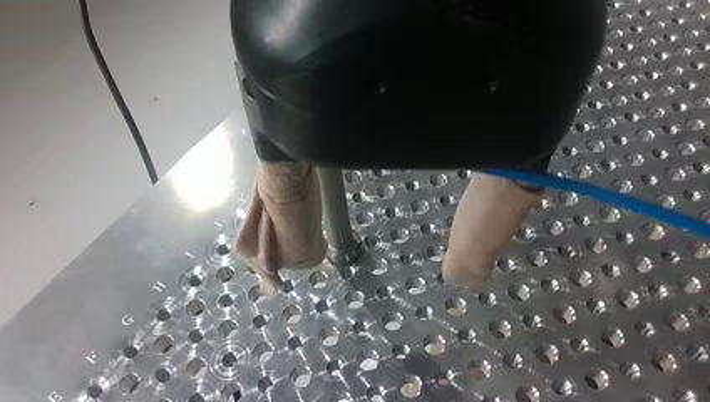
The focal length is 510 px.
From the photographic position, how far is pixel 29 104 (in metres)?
1.403

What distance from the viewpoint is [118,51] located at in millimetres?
1513

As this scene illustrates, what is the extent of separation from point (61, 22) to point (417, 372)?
1.865 metres

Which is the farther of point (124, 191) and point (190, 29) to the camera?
point (190, 29)

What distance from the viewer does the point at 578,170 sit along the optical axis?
0.853 feet

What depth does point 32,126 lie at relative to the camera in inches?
53.09

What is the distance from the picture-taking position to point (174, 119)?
4.328 feet

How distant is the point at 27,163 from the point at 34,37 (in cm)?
57.3

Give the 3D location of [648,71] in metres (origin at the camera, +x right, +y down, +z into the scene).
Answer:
(0.169, -0.085, 0.299)

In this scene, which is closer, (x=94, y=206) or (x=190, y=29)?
(x=94, y=206)

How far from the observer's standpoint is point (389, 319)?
22.0cm

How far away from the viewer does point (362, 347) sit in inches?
8.41

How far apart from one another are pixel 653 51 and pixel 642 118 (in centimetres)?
6.1

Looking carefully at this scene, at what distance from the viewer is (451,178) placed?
262 millimetres

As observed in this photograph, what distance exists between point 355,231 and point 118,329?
0.380ft

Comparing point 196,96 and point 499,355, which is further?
point 196,96

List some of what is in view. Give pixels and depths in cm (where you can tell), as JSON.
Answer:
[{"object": "blue cable", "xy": [605, 196]}, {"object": "post", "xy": [332, 208], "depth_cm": 21.0}]

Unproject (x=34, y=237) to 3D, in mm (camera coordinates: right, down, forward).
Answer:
(-725, 45, 1134)
